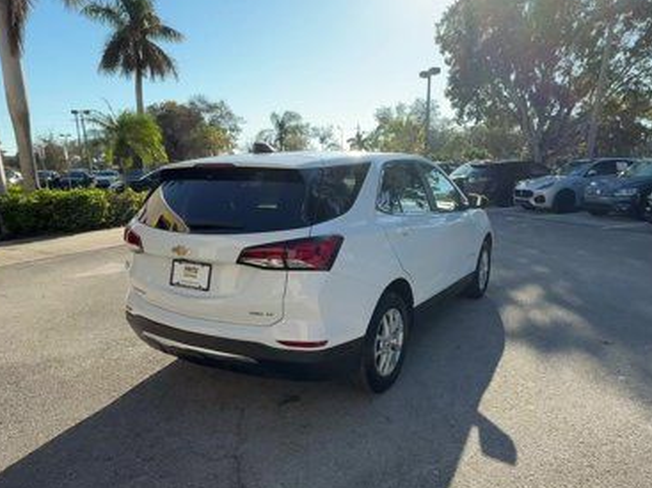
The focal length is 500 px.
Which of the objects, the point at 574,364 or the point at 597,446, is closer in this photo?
the point at 597,446

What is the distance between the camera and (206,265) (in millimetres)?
3176

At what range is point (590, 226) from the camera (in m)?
12.4

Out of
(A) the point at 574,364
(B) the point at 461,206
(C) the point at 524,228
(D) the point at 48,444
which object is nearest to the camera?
(D) the point at 48,444

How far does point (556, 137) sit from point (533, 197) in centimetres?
1584

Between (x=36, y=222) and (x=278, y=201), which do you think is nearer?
(x=278, y=201)

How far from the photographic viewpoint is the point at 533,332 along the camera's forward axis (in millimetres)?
4802

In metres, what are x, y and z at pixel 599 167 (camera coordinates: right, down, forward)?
(8.92, -2.43, 16.24)

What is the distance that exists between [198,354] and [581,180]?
51.4 ft

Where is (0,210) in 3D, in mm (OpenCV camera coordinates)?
(-7883, -757, 12696)

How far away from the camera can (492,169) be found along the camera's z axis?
18697 mm

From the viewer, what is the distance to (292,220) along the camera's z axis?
306 cm

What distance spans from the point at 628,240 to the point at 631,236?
56 cm

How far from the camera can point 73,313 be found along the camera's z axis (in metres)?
5.94

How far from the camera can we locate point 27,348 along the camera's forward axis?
4.82 m

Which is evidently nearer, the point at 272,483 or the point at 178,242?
the point at 272,483

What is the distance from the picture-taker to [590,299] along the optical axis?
5888mm

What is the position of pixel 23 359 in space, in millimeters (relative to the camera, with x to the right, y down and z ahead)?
(-2698, 1054, 4555)

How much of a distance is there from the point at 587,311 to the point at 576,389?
2126 millimetres

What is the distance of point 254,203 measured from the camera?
3215mm

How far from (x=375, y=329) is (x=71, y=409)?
2.23 meters

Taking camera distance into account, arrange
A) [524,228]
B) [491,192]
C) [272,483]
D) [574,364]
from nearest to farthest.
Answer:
[272,483]
[574,364]
[524,228]
[491,192]

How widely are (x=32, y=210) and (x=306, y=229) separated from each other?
40.1 feet
